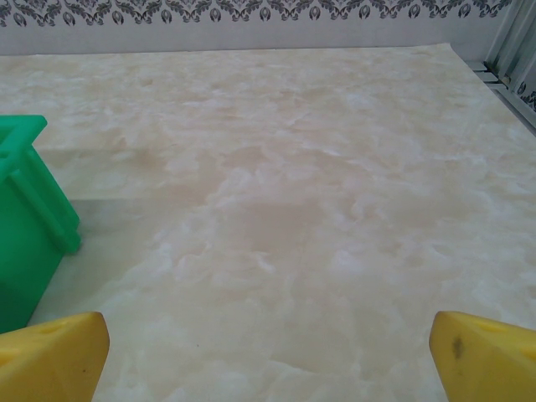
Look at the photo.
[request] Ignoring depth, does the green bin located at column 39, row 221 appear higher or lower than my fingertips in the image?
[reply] higher
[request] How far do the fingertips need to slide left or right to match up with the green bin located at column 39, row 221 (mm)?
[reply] left by 126mm
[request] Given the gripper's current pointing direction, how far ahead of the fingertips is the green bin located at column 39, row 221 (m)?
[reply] 0.090m
